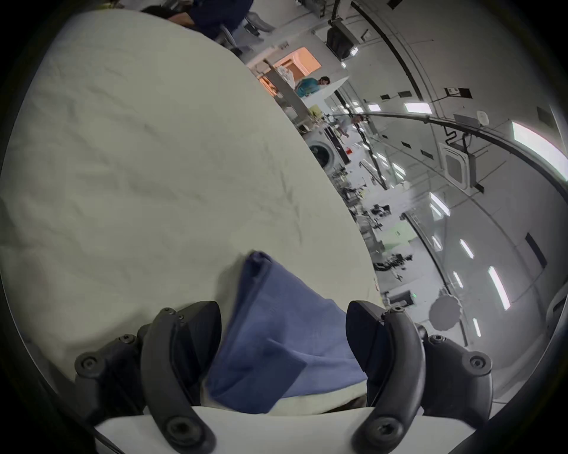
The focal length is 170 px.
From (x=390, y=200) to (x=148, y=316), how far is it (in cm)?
808.0

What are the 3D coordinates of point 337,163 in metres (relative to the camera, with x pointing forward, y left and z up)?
(2.056, -0.698, 0.844)

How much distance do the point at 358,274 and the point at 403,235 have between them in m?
5.758

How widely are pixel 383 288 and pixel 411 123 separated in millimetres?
7566

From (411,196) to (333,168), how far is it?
651.9cm

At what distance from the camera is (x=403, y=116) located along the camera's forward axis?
3.834m

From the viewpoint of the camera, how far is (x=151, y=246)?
0.266ft

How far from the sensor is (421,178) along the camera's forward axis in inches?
225.78

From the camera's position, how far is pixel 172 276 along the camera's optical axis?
8.7 centimetres

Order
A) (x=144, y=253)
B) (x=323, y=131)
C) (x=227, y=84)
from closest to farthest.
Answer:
(x=144, y=253)
(x=227, y=84)
(x=323, y=131)

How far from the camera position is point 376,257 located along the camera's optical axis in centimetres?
498.9

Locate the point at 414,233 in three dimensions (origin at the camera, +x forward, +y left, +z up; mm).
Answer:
(4607, -4402, -222)

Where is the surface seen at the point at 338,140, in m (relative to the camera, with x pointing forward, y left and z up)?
(1.862, -0.681, 1.095)

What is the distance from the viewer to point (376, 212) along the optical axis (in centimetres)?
481.6

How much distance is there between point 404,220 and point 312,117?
5601 millimetres

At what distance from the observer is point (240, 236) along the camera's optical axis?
15.5cm

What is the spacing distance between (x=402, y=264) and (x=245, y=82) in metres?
5.090

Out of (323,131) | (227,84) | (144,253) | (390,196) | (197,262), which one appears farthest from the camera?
(390,196)

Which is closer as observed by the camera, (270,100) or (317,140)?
(270,100)

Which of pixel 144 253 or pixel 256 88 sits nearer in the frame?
pixel 144 253

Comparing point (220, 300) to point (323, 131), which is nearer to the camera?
point (220, 300)

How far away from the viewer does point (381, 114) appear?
5.399 meters

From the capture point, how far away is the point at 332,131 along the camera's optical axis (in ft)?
5.940
